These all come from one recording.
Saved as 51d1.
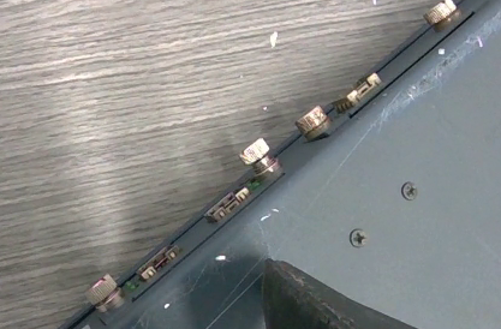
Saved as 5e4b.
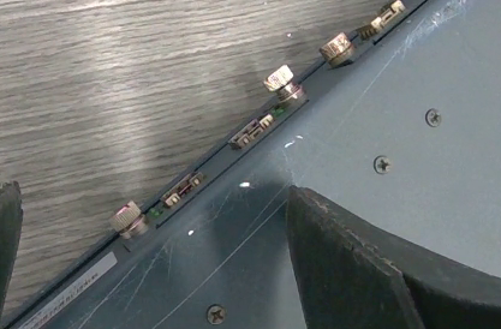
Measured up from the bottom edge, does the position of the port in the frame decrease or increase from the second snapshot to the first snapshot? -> decrease
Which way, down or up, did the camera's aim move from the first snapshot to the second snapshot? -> down
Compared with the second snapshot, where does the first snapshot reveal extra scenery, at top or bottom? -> top
